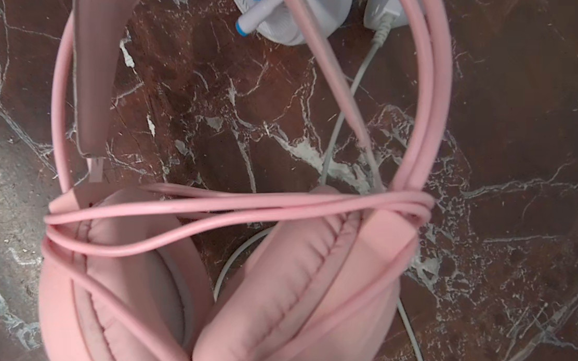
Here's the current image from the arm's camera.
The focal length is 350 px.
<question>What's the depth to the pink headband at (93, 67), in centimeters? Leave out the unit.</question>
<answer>15.4</answer>
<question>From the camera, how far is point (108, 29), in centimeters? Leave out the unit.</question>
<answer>15.8</answer>
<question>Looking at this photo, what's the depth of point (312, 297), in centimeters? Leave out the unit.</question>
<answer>12.9</answer>
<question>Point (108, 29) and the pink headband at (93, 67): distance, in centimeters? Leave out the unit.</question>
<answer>1.9</answer>
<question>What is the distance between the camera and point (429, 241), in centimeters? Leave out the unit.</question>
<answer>32.1</answer>
